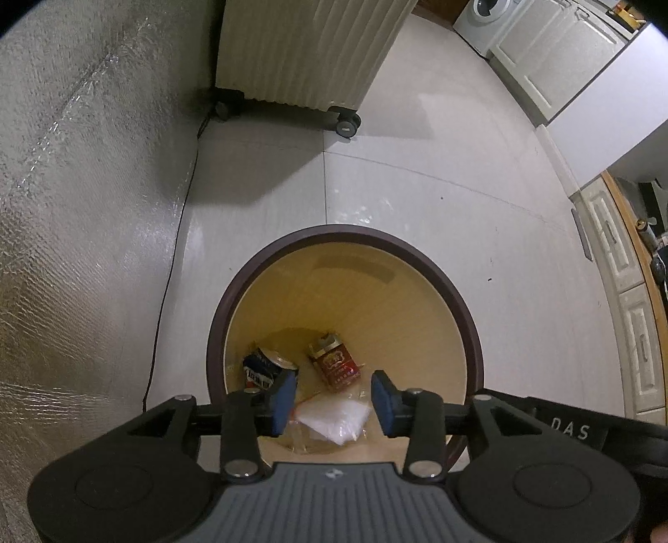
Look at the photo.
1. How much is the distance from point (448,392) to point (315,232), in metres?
The real-world distance between point (448,392) and point (315,232) is approximately 0.204 metres.
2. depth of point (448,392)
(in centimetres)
The estimated depth of point (448,392) from the camera is 29.6 centimetres.
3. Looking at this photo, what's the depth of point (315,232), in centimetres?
In camera coordinates, point (315,232) has a depth of 26.4 centimetres.
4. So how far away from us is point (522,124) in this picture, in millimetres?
In this image, the depth of point (522,124) is roughly 1184 millimetres.
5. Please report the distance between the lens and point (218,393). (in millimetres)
The depth of point (218,393) is 199 millimetres.
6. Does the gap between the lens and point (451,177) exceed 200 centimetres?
No
